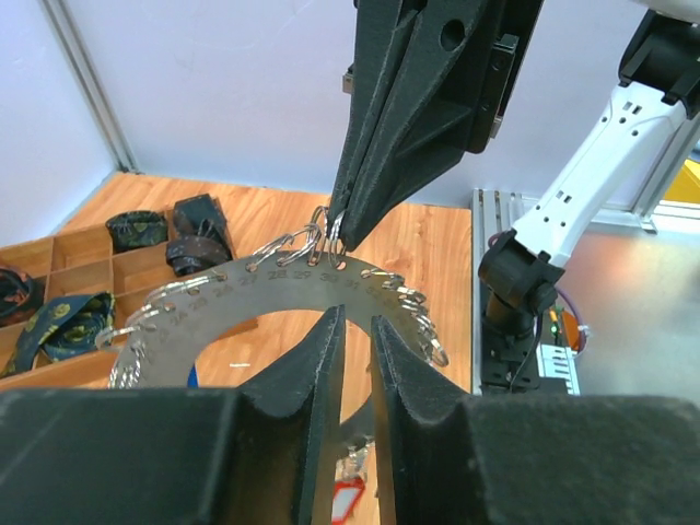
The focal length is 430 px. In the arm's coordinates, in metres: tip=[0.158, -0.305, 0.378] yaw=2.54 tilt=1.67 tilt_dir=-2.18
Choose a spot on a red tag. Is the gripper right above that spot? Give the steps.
Red tag: pixel (341, 508)
Spot straight below the gripper: below the picture
Offset right in the picture ≈ -0.029 m
Offset up in the picture ≈ 0.042 m
Picture right, in the arm's axes = (cos(yaw), sin(yaw)) = (cos(2.54), sin(2.54)) = (-0.824, 0.566)
Picture up, in the arm's axes = (-sin(yaw), cos(yaw)) = (-0.566, -0.824)
Move = offset right × picture right + offset up × picture up = -0.029 × (-0.824, 0.566) + 0.042 × (-0.566, -0.824) = (0.000, -0.051) m
New position = tip + move = (0.158, -0.305) + (0.000, -0.051) = (0.158, -0.356) m
Distance to move = √(0.000² + (-0.051)²) = 0.051 m
Lined up (within 0.02 m)? 0.051 ≥ 0.02, so no
